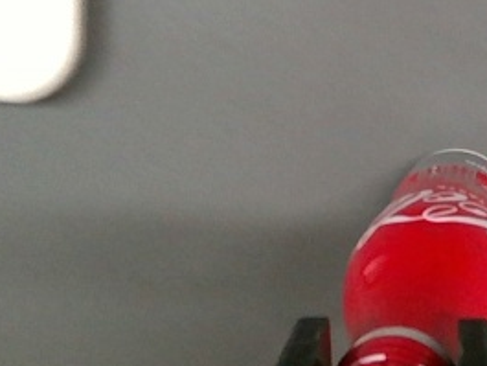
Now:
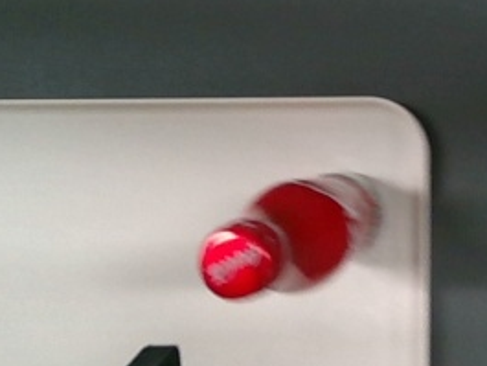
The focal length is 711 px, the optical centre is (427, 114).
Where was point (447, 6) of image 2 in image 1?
out of view
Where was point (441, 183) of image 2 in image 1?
out of view
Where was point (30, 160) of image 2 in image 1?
out of view
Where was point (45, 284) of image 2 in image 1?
out of view
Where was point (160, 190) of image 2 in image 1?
out of view
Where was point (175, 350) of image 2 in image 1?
on the gripper
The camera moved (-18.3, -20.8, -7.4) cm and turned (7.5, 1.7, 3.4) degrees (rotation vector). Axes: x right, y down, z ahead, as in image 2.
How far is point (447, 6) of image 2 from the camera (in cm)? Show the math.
Match in image 1: out of view, so can't triangulate
Estimated depth ≈ 43.9 cm
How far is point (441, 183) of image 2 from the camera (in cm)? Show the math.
Match in image 1: out of view, so can't triangulate
Estimated depth ≈ 43.3 cm
